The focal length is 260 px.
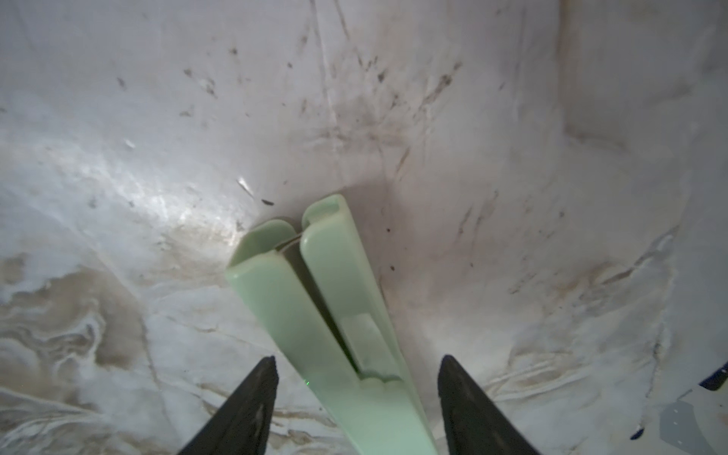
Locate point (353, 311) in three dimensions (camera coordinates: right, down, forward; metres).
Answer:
(-0.002, 0.026, 0.083)

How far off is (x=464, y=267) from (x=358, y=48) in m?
0.088

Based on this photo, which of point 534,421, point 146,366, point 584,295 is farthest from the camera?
point 534,421

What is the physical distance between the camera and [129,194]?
0.266 feet

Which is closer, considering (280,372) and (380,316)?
(380,316)

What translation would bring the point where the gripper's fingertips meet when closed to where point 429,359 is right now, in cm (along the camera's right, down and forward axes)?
(3.5, 1.3, 3.5)

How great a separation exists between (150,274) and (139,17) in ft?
0.243

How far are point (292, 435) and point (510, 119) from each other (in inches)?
6.78

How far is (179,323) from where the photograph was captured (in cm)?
10.1

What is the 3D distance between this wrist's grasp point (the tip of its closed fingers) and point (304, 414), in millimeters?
61

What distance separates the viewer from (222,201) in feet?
0.282

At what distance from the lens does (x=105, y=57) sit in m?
0.068

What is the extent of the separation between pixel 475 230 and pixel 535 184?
0.028m

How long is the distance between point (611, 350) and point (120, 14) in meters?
0.257

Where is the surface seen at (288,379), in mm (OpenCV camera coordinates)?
(-34, 68, 122)

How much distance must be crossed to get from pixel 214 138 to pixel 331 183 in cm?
3.9

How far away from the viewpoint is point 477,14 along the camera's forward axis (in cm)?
7.6

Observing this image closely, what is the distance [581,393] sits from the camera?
0.535 feet

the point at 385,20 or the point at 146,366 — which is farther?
the point at 146,366

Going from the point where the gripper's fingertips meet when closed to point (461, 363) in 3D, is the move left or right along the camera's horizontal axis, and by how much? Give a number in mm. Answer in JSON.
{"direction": "right", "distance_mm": 54}

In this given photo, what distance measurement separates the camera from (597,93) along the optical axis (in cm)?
9.1

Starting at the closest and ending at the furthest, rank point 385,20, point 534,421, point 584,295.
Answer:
point 385,20, point 584,295, point 534,421

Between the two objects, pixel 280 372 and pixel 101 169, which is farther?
pixel 280 372

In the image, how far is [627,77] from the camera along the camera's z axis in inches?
3.56

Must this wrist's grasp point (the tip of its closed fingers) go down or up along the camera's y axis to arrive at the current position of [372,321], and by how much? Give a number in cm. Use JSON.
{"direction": "up", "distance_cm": 2.1}

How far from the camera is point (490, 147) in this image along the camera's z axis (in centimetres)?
9.3

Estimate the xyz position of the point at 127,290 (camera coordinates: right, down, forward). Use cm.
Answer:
(-8.4, 2.2, 9.3)
